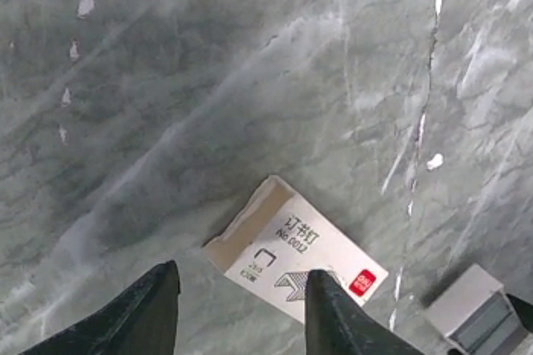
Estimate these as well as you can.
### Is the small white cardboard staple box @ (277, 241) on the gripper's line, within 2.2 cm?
yes

